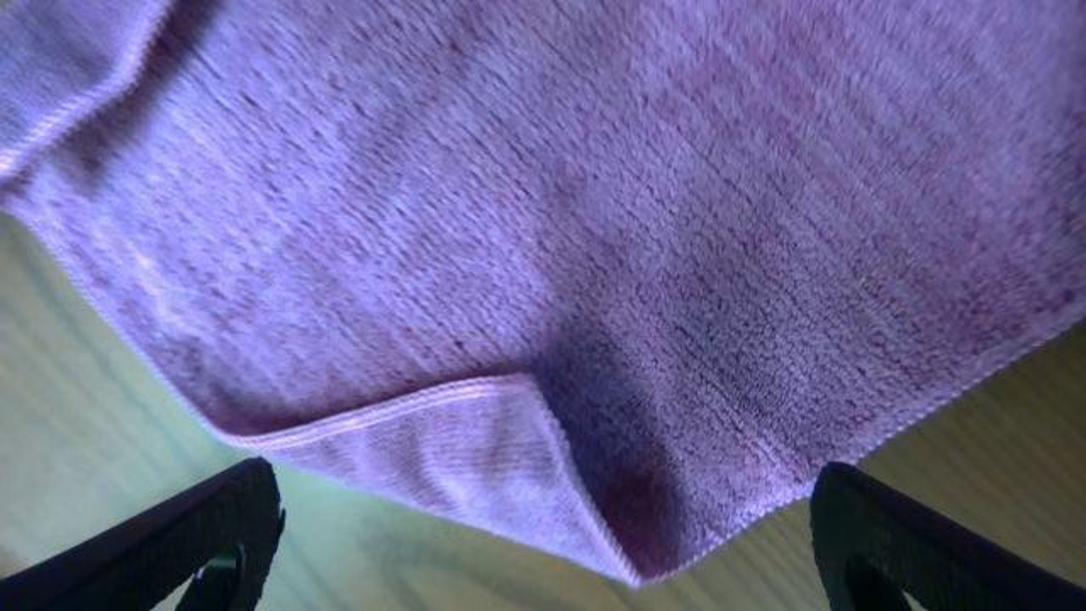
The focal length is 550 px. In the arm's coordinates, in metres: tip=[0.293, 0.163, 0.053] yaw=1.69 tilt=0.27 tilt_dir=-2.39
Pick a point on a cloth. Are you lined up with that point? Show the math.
Cloth: at (555, 262)
Going straight down, the gripper lands at: (575, 381)
Error right in the image ≈ -0.006 m
Error up in the image ≈ 0.034 m
Image right, in the arm's axes = (cos(yaw), sin(yaw)) = (cos(1.69), sin(1.69)) = (-0.119, 0.993)
Image up, in the arm's axes = (-sin(yaw), cos(yaw)) = (-0.993, -0.119)
Move = error right × image right + error up × image up = -0.006 × (-0.119, 0.993) + 0.034 × (-0.993, -0.119) = (-0.033, -0.010) m
New position = tip + move = (0.293, 0.163) + (-0.033, -0.010) = (0.260, 0.153) m
Length of the move = √((-0.033)² + (-0.010)²) = 0.034 m
Lined up (within 0.02 m)? 0.034 ≥ 0.02, so no
